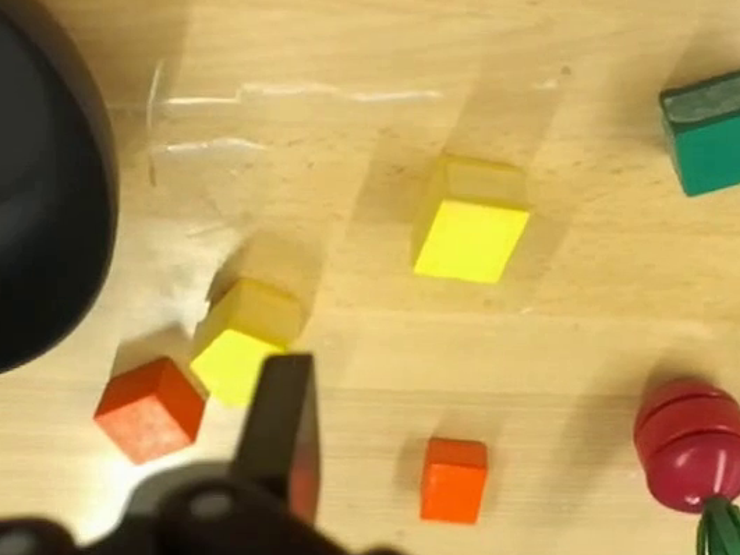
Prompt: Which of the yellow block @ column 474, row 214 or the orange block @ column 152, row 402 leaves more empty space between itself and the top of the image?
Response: The orange block

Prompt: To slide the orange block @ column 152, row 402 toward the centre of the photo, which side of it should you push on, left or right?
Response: Left

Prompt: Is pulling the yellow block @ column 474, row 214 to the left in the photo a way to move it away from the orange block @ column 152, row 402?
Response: No

